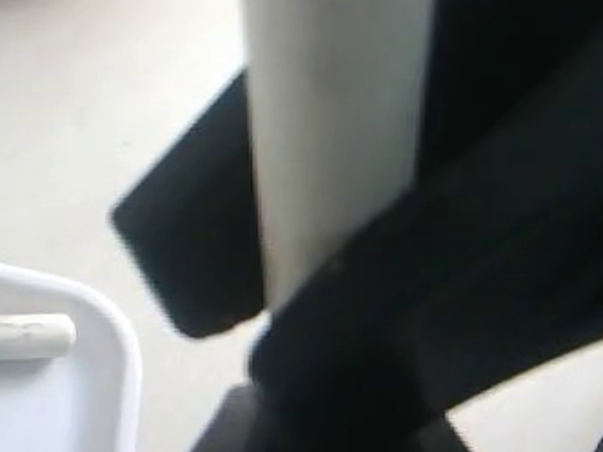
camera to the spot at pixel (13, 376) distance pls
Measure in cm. The depth is 30.0 cm.
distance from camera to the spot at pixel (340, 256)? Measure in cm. Depth: 8.0 cm.
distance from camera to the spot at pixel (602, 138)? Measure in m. Close to 0.073 m.
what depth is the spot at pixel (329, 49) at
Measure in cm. Maybe 6.5 cm.
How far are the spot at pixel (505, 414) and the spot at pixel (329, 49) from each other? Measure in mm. Roughly 359 mm in a straight line.
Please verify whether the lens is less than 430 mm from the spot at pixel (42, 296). yes
